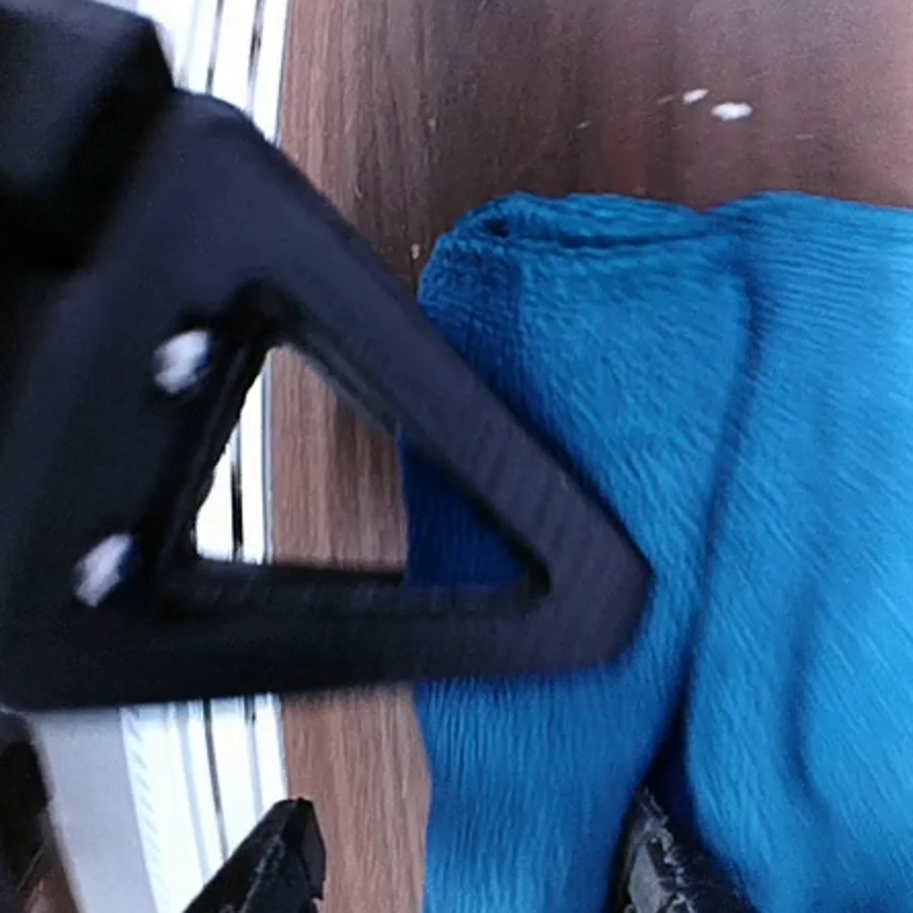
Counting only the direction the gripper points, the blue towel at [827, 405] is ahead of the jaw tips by 0.8 inches.
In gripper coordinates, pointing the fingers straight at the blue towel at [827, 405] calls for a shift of 2.0 inches to the right and 2.3 inches up.
